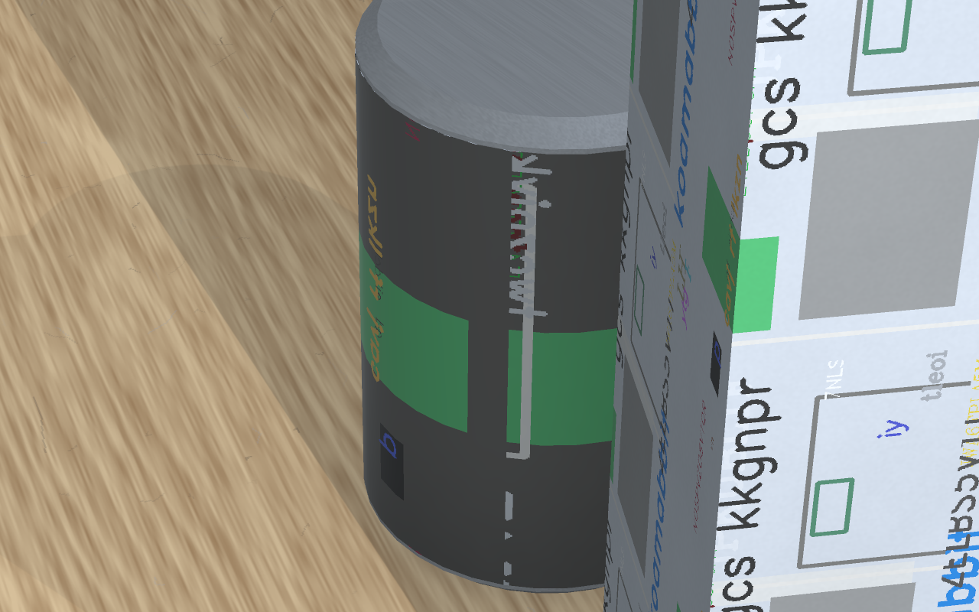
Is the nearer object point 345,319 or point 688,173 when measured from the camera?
point 688,173

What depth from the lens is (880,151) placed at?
0.35m

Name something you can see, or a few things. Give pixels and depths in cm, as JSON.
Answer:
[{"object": "can", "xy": [492, 279], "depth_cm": 47.7}]

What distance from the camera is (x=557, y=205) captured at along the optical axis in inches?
18.30

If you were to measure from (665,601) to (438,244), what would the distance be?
88mm

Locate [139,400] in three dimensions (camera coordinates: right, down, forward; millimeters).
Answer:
(-75, 20, 572)

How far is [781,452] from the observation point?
37.4cm

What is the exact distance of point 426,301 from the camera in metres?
0.49

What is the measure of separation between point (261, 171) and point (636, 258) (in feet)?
0.78

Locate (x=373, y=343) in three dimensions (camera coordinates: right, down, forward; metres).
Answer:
(-0.022, 0.007, 0.510)

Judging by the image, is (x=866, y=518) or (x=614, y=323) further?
(x=614, y=323)

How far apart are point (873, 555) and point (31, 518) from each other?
0.698 feet

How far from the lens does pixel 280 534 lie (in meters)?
0.54

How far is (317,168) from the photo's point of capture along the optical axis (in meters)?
0.65

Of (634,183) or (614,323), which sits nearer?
(634,183)

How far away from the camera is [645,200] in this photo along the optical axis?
409 mm

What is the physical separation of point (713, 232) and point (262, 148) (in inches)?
11.86

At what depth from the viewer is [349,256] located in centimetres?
61.6
